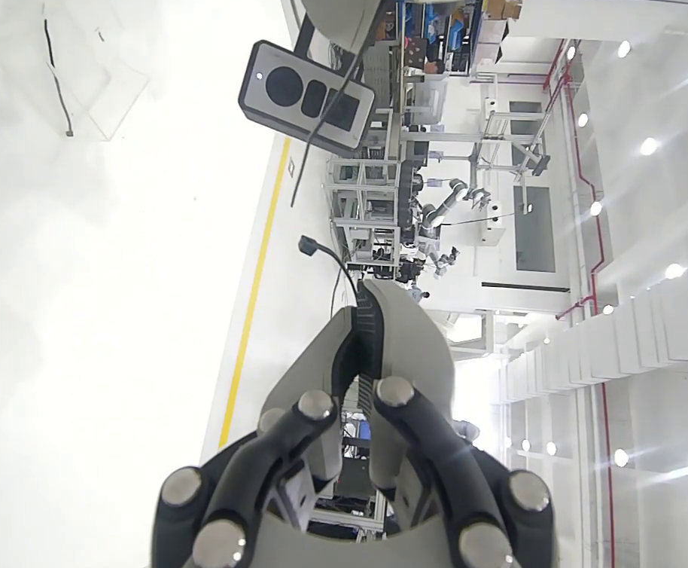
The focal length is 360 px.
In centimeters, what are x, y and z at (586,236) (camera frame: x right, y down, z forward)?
(432.2, -85.4, 624.2)

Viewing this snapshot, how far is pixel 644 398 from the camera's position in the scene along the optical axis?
4.387 m

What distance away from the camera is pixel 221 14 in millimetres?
542

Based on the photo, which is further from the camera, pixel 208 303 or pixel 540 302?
pixel 540 302

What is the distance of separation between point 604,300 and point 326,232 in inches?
181.43

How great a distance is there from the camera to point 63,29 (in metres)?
0.290

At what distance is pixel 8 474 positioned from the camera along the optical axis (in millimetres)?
258

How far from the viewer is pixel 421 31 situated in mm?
5109

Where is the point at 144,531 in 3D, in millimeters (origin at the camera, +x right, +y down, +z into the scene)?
(-256, 316, 423)

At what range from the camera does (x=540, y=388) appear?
6.275 m

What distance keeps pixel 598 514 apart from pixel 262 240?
6209mm

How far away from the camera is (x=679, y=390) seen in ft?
12.842

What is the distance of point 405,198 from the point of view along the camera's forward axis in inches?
163.13

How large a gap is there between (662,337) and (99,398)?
522.7 cm

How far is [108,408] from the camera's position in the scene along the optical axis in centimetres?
36.8

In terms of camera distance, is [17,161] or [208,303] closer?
[17,161]

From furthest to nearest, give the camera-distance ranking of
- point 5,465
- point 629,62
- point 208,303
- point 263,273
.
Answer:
point 629,62 > point 263,273 > point 208,303 > point 5,465

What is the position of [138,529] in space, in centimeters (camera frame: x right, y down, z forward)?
(-25.6, 30.6, 41.1)

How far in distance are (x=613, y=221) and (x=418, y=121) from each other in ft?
11.358

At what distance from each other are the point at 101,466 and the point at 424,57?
222.65 inches

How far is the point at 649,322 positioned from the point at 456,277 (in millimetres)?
3753

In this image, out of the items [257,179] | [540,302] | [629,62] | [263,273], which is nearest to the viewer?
[257,179]

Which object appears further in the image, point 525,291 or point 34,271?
point 525,291
